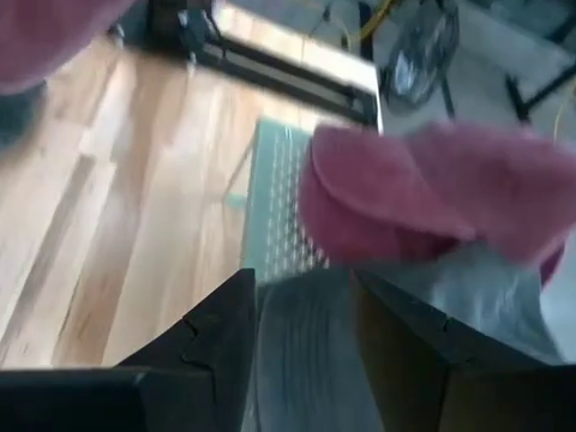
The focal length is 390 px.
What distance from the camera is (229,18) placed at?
0.675 meters

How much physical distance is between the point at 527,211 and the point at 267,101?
18.07 inches

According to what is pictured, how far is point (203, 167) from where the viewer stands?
514 millimetres

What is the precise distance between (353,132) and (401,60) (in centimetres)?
189.0

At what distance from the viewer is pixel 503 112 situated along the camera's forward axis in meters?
2.883

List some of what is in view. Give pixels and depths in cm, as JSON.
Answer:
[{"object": "rack", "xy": [282, 216], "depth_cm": 33.7}]

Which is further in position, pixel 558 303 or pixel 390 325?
pixel 558 303

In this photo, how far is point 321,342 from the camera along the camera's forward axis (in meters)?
0.226

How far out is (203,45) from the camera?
60.0 centimetres

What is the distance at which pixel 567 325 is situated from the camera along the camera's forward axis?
202.5cm

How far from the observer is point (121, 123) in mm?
492

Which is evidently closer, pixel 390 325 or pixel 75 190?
pixel 390 325

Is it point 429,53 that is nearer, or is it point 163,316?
point 163,316

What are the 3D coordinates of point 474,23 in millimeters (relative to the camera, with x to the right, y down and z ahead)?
(1658, -1716, 3504)

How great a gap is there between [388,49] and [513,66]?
1.526m

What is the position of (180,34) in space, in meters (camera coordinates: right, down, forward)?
(-0.161, -0.273, 0.574)

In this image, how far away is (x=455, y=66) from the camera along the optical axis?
2.921m

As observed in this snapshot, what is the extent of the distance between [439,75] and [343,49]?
0.577 m
